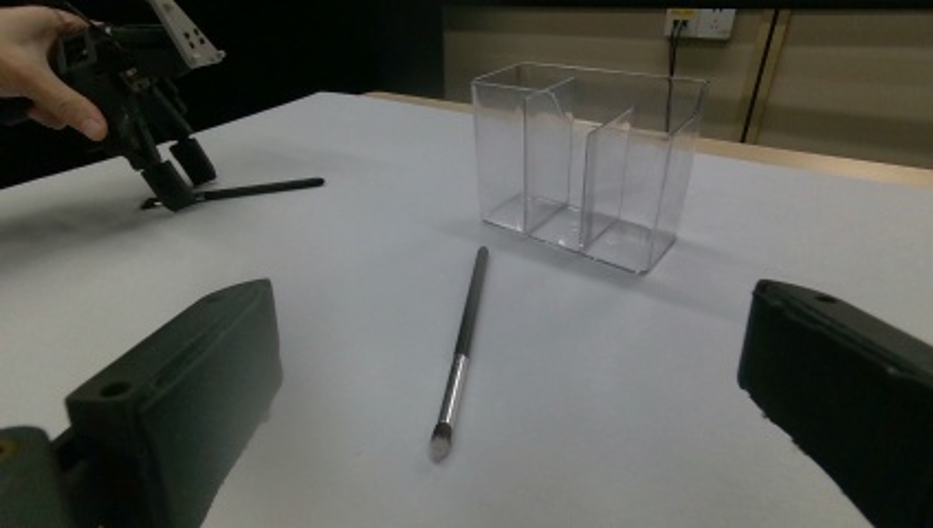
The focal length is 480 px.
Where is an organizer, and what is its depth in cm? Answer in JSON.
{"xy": [588, 133], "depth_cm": 26.0}
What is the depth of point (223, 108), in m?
0.916
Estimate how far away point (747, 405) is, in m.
0.202
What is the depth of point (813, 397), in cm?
7.3
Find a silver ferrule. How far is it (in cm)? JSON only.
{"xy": [458, 368], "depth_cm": 22.6}
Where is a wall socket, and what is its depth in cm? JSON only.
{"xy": [700, 27], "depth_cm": 129.0}
